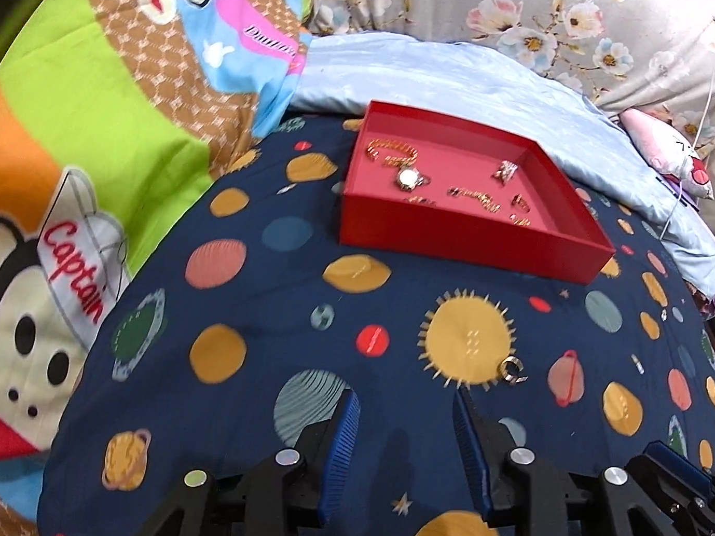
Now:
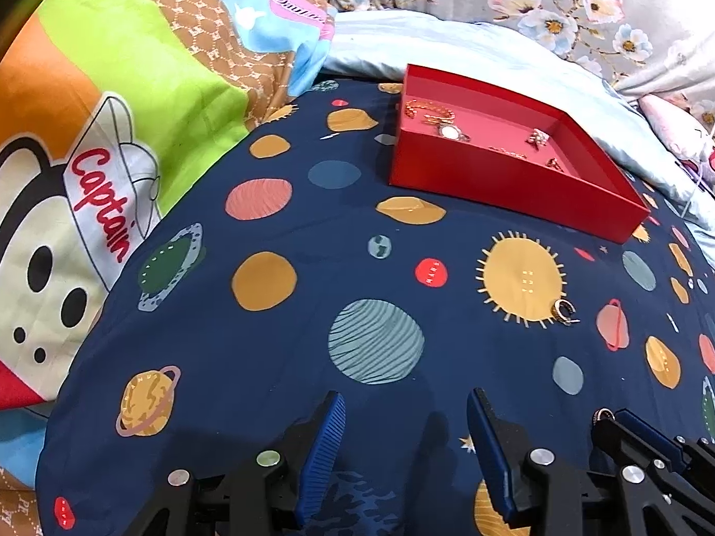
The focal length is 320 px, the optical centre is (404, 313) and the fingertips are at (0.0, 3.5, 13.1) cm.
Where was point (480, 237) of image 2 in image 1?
[424, 299]
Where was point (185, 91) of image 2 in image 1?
[143, 155]
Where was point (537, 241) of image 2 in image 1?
[486, 298]
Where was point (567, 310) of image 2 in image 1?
[514, 368]
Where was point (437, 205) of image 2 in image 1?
[384, 264]
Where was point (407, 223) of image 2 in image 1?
[350, 292]
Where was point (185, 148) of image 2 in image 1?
[149, 208]
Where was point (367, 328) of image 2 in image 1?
[308, 400]
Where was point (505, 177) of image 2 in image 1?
[458, 232]
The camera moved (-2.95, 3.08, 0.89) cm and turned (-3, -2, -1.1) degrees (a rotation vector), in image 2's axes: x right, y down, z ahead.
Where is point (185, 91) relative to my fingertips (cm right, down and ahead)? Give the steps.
Same point in image 1: (143, 155)
Lens distortion: too large to triangulate
Depth ≈ 15.6 cm
Right of the camera ≈ -16.8 cm
Down from the camera ≈ -17.0 cm
Offset = (right, down, depth) − fingertips = (-16.8, -17.0, 15.6) − (0.0, 3.5, 13.1) = (-16.8, -20.5, 2.5) cm
If I closed now, would that point be between the fingertips? no
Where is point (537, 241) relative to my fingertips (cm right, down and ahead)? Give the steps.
Same point in image 1: (486, 298)
Lens distortion: too large to triangulate
Depth ≈ 21.3 cm
Right of the camera ≈ 9.6 cm
Down from the camera ≈ -5.2 cm
Offset = (right, down, depth) − fingertips = (9.6, -5.2, 21.3) − (0.0, 3.5, 13.1) = (9.6, -8.7, 8.2) cm
If I closed now, would that point be between the fingertips? no
